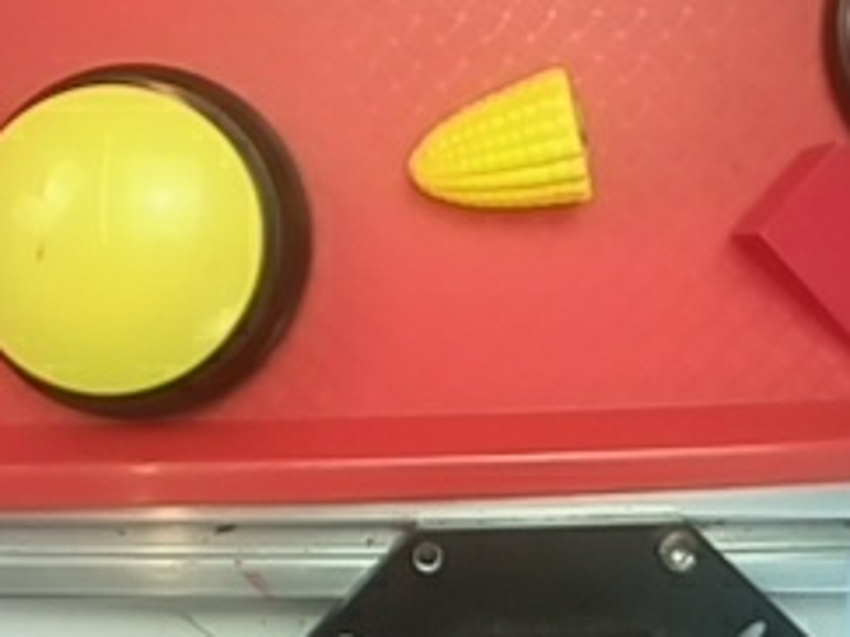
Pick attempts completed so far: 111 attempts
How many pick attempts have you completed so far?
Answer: 111 attempts
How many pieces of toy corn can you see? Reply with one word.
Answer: One
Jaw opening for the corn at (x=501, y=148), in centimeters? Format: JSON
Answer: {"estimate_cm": 2.9}
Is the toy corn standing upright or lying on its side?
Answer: The toy corn is lying on its side.
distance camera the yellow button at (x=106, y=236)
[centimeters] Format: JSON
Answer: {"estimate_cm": 25.9}
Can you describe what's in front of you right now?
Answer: I'm looking down at a red surface with a raised edge, holding a yellow domed button with a dark base, a piece of yellow toy corn and part of a red block. Below its edge there are silver metal rails and a black plate with screws.
